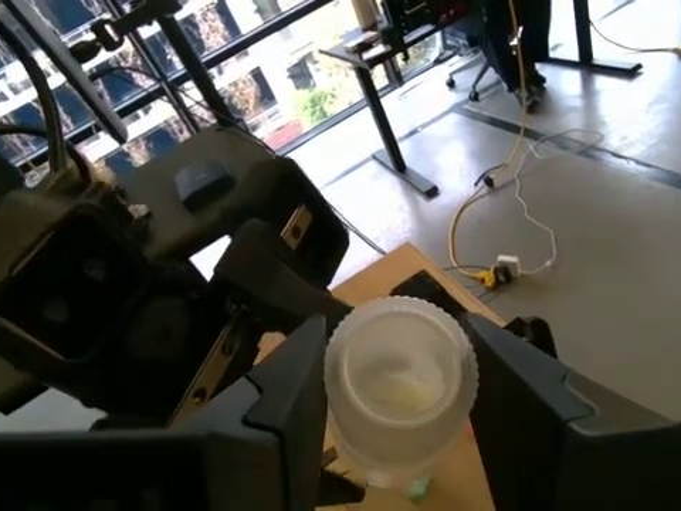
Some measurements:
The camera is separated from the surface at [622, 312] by 147 cm.
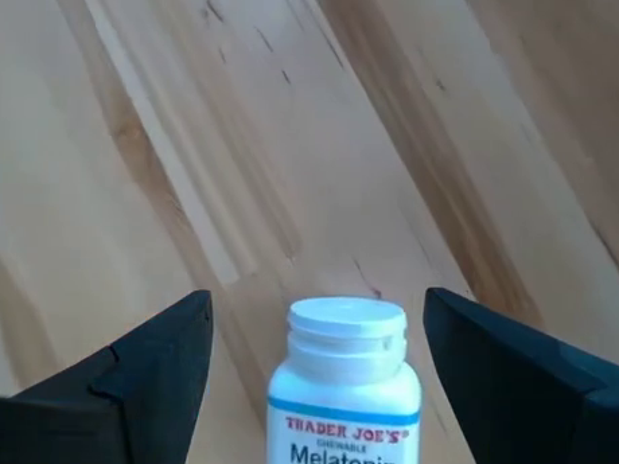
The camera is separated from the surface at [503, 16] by 15 cm.
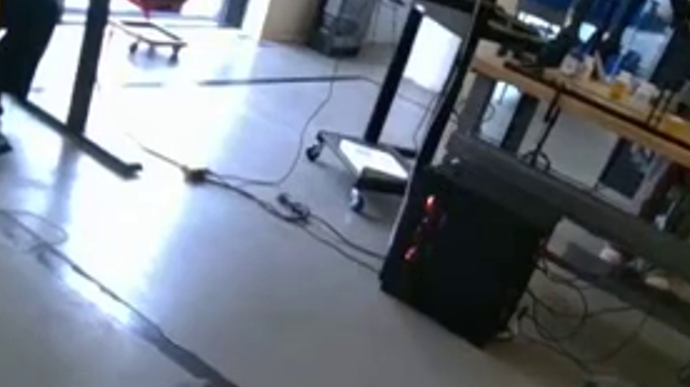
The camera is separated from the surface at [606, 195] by 305 cm.
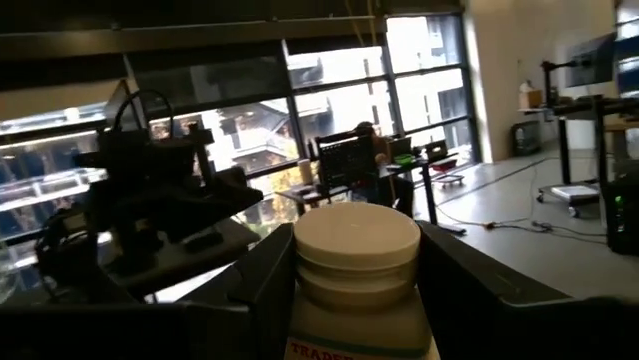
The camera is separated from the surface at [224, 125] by 359 cm.
